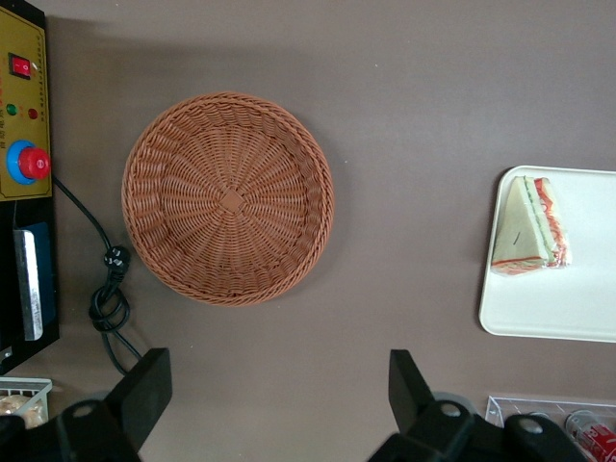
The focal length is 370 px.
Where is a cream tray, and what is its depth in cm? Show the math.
Position in the image: (567, 308)
Endpoints: (546, 338), (557, 168)
Size in the image = sqrt((557 - 546)^2 + (338 - 168)^2) = 170 px
Actual size: about 26.8 cm
Depth = focal length * actual size / size in the image = 370 * 26.8 / 170 = 58.3 cm
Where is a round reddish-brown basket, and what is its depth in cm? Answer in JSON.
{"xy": [230, 198], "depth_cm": 54.9}
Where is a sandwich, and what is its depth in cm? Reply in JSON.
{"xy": [529, 228], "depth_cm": 50.0}
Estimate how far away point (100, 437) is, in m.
0.089
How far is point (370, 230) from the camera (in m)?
0.570
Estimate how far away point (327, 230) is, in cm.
51.0
